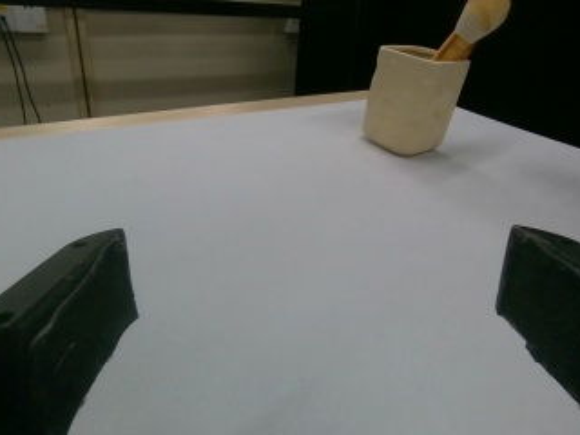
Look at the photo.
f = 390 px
Of the two, pixel (116,98) and pixel (517,138), the farther is pixel (116,98).
Pixel (522,46) lies at a distance from pixel (517,138) of about 52.2 cm.
Looking at pixel (145,417) and pixel (345,156), what sits nearer the lens is pixel (145,417).
